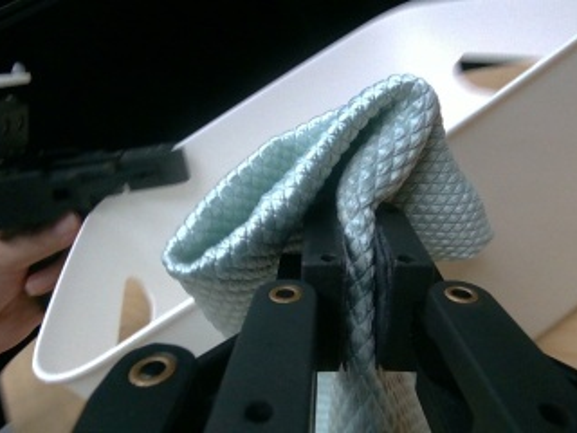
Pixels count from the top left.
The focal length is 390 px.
The direct distance between the basket at [550, 136] and the point at [27, 320] works out to 342 millimetres.
The direct distance between the cloth at [381, 136] and the point at [359, 40] works out to 238 millimetres.
The direct distance between the point at [446, 363] and the point at [125, 240] works out to 257 millimetres.
The direct distance between the point at [33, 309] and the point at [576, 165] works out to 345 millimetres.
